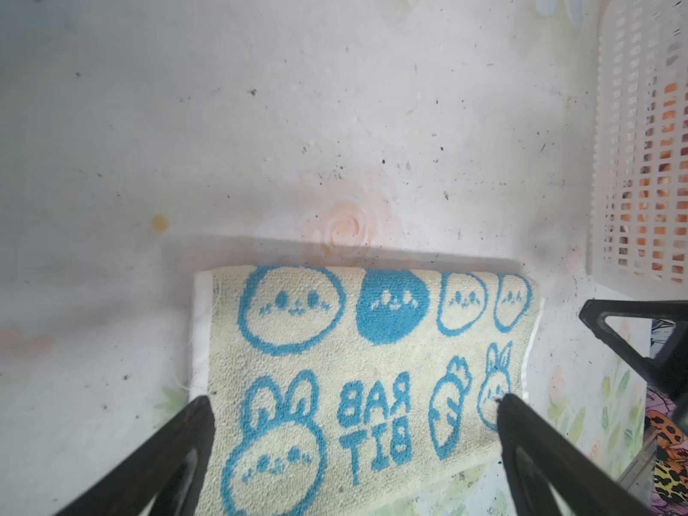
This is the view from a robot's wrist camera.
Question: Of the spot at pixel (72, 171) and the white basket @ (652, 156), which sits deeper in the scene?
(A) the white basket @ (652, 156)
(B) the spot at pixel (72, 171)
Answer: (A)

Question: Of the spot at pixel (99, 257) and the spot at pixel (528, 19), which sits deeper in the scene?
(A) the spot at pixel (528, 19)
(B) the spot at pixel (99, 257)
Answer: (A)

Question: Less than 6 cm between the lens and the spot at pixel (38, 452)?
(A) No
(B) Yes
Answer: (A)

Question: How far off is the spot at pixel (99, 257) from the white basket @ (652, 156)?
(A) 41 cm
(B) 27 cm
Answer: (A)

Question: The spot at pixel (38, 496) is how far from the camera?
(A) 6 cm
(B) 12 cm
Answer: (B)

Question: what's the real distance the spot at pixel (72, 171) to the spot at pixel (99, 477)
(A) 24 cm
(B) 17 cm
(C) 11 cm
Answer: (C)

